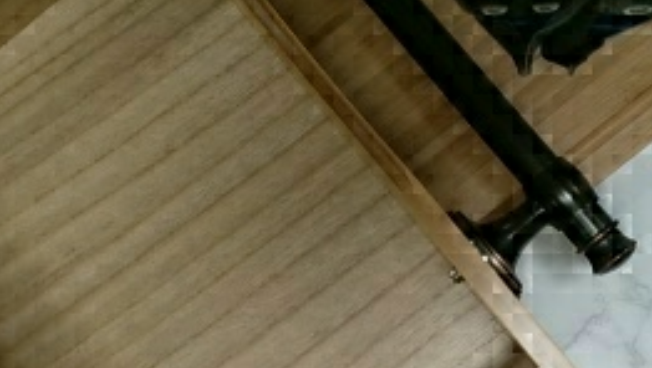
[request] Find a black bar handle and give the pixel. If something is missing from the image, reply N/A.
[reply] (454,85)
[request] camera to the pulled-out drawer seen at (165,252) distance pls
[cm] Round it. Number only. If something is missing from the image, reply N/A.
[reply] 44
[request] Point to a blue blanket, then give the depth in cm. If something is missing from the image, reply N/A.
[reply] N/A
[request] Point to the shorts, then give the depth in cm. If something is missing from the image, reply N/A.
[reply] N/A
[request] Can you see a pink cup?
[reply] No
